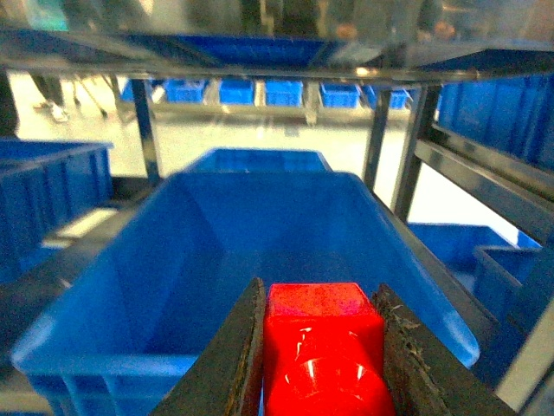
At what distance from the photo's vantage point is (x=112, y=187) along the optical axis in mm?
1036

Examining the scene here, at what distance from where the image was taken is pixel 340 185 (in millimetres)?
629

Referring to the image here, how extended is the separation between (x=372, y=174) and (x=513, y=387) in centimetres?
76.5

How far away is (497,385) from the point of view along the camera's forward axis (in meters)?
0.378

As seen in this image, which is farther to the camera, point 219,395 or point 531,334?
point 531,334

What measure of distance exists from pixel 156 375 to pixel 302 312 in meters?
0.175

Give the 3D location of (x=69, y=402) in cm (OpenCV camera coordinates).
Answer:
(-14.3, 12.6, 23.6)

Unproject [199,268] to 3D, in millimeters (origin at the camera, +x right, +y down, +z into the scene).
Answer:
(-142, 90, 602)

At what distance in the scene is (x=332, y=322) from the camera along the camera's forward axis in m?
0.083

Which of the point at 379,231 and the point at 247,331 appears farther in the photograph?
the point at 379,231

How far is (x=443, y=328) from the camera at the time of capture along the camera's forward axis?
0.261 m

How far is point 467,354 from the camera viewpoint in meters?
0.233

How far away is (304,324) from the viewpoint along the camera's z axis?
0.082 metres

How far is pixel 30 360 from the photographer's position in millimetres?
222

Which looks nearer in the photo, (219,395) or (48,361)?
(219,395)

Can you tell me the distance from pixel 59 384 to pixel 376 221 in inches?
14.19

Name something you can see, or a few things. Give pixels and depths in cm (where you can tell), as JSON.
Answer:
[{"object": "dark blue crate", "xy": [217, 251]}, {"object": "red block", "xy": [322, 347], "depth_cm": 7.7}, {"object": "shelf", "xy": [148, 130], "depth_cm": 101.8}]
